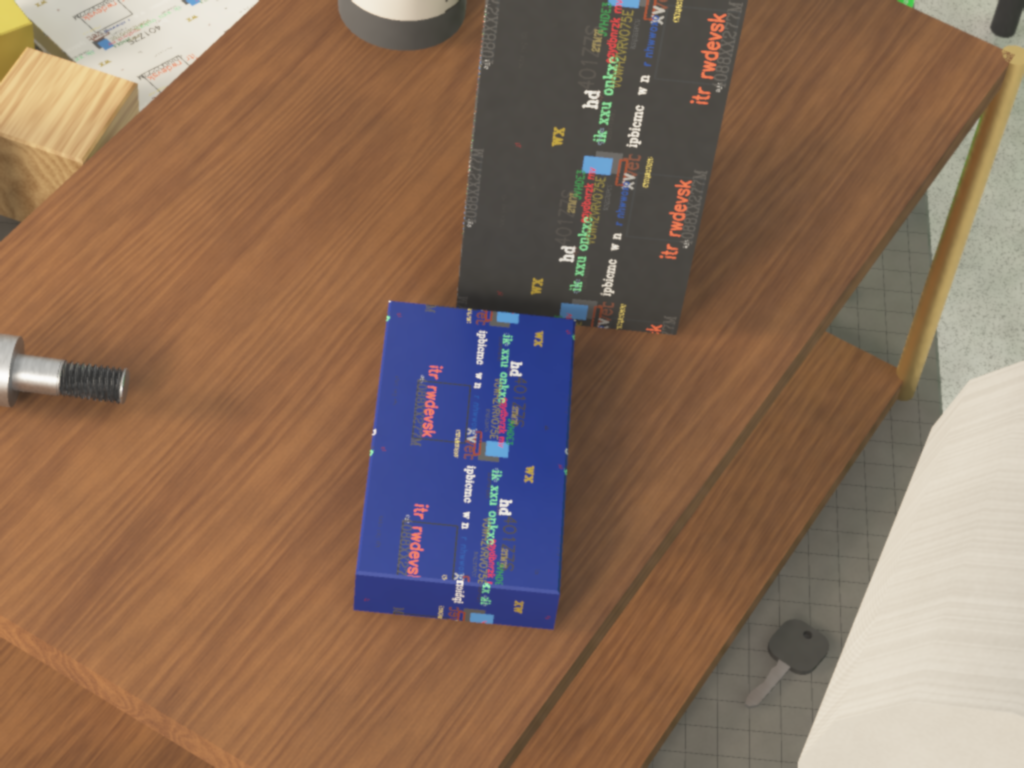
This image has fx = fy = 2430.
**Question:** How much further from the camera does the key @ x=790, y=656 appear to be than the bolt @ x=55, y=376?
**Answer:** Roughly 21.8 cm.

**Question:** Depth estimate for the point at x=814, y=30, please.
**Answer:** The camera is 92.2 cm from the point at x=814, y=30.

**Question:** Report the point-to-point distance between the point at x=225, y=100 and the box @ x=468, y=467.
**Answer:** Somewhere around 19.7 cm.

